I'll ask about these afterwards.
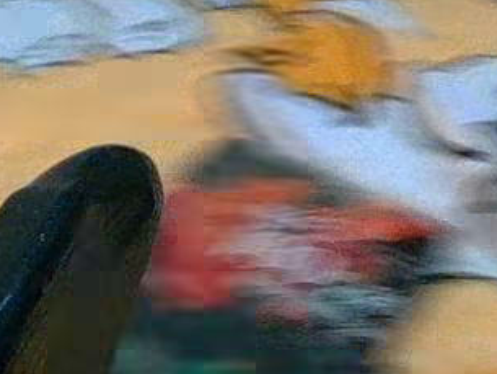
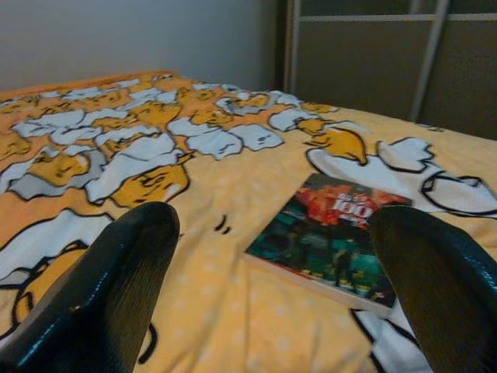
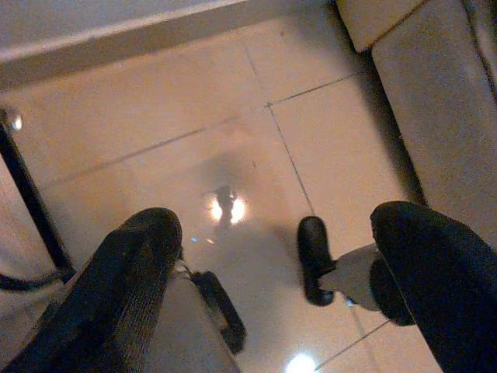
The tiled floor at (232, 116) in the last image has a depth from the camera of 0.652 m.
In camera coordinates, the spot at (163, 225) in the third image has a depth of 0.091 m.
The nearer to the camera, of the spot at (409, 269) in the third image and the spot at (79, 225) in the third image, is the spot at (409, 269) in the third image.
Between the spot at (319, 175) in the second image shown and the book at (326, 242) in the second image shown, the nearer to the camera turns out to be the book at (326, 242) in the second image shown.
